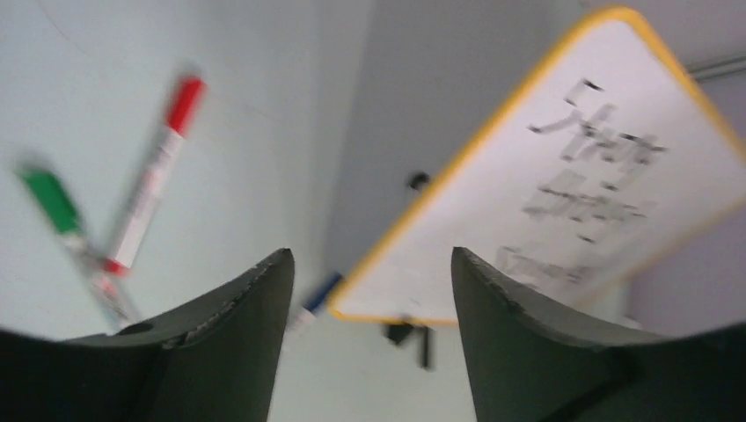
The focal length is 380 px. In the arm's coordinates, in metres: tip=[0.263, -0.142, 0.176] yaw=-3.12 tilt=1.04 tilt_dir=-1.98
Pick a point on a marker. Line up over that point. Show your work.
Marker: at (149, 191)
Spot straight below the gripper: (246, 242)
Error right in the image ≈ -0.065 m
Error up in the image ≈ 0.036 m
Image right, in the arm's axes = (cos(yaw), sin(yaw)) = (cos(-3.12), sin(-3.12)) = (-1.000, -0.022)
Image up, in the arm's axes = (-sin(yaw), cos(yaw)) = (0.022, -1.000)
Move = error right * image right + error up * image up = -0.065 * (-1.000, -0.022) + 0.036 * (0.022, -1.000) = (0.066, -0.035) m
Goal = tip + move = (0.263, -0.142) + (0.066, -0.035) = (0.329, -0.177) m
Distance to move = sqrt(0.066^2 + (-0.035)^2) = 0.075 m
Lined up already (within 0.02 m)? 0.075 >= 0.02, so no
